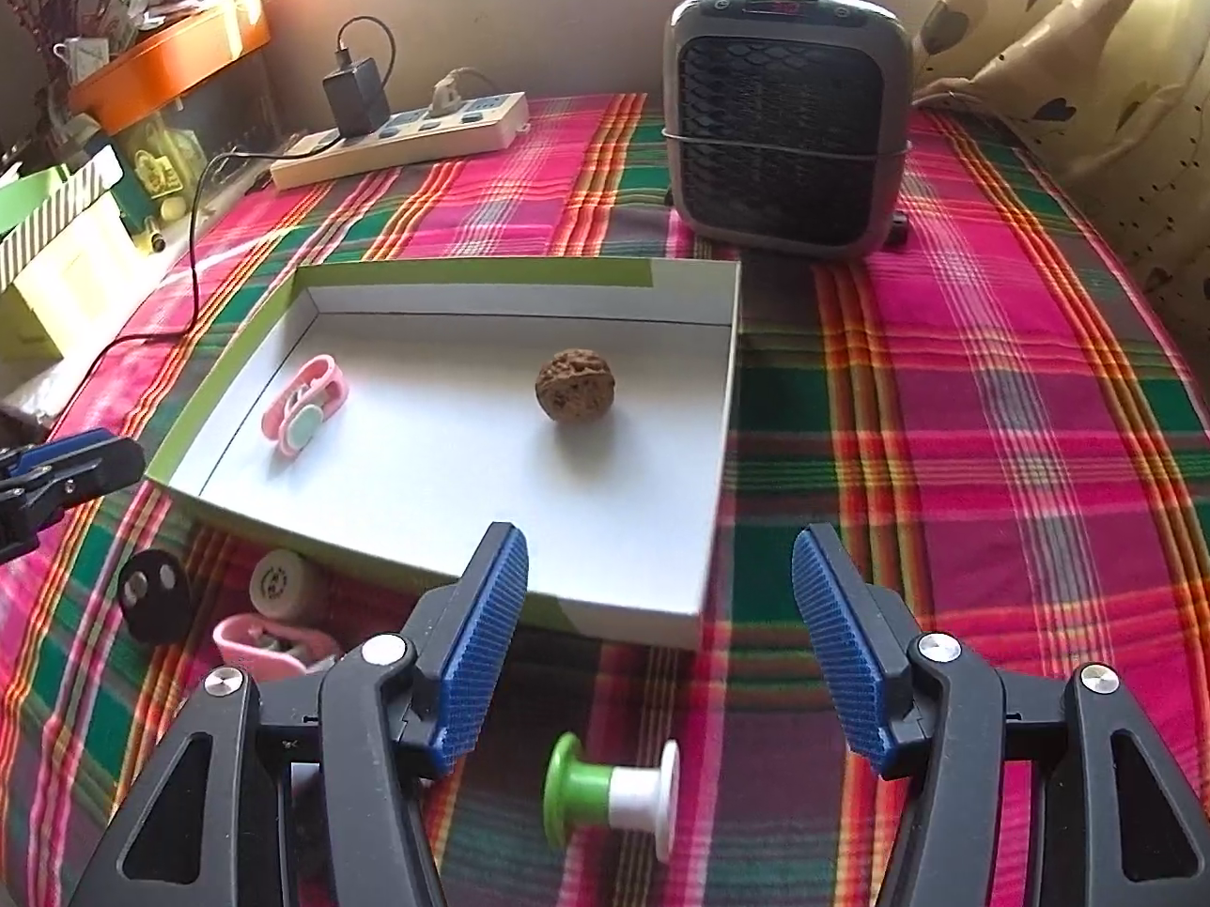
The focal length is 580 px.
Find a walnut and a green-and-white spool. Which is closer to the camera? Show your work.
Walnut: at (576, 385), depth ≈ 21.1 cm
Green-and-white spool: at (613, 793), depth ≈ 11.6 cm
Compare the depths: 11.6 < 21.1
Answer: green-and-white spool
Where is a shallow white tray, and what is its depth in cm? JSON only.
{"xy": [717, 418], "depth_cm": 22.1}
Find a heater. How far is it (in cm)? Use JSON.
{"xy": [787, 122], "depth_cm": 23.3}
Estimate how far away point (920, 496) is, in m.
0.191
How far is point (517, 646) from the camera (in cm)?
16.8
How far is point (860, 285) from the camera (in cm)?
27.0
